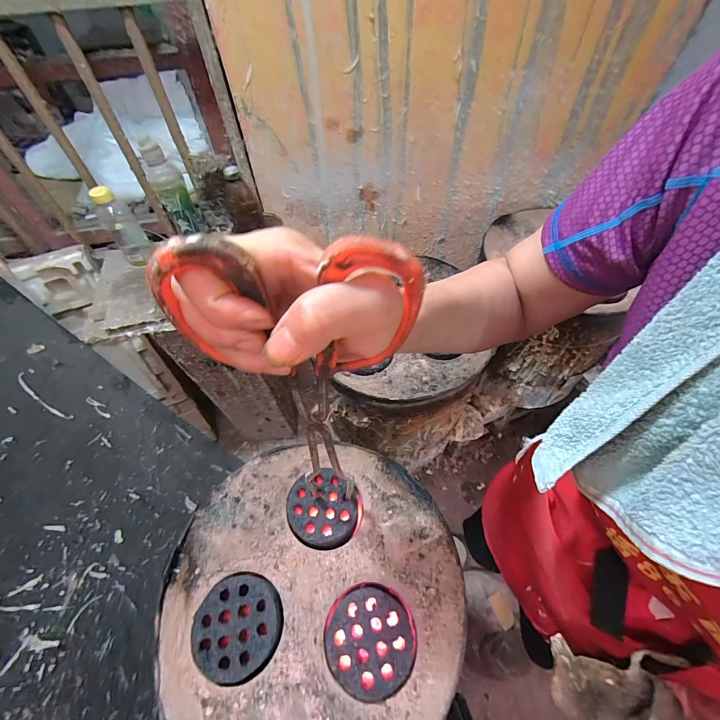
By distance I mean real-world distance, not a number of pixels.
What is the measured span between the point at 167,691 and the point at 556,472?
1.516 ft

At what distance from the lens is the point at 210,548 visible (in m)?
0.448

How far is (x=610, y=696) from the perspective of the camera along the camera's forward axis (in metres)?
0.368

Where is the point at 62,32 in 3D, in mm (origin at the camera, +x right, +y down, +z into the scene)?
(-522, -575, 598)

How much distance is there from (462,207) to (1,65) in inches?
40.88

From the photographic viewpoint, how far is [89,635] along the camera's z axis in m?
0.451

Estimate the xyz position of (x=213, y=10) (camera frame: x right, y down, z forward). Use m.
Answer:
(-0.253, -0.604, 0.590)

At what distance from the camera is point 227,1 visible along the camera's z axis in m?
0.568

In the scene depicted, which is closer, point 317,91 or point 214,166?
point 317,91

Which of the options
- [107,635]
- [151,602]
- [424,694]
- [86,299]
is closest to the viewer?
[424,694]

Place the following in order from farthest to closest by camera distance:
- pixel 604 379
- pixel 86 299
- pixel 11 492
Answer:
1. pixel 86 299
2. pixel 11 492
3. pixel 604 379

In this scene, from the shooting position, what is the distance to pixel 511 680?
1.035 m

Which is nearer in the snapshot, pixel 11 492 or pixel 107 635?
pixel 11 492

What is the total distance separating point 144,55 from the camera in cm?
64.5

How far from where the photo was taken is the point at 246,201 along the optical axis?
2.354 ft

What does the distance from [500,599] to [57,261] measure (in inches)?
64.35

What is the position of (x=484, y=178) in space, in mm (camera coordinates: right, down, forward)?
(337, -494, 927)

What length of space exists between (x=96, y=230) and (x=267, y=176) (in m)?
0.526

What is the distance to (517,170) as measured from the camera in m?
0.927

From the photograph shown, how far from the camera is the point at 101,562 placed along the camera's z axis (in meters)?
0.501

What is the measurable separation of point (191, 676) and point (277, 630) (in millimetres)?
102

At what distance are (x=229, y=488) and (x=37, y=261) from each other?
0.833 meters

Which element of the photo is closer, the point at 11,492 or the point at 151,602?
the point at 11,492
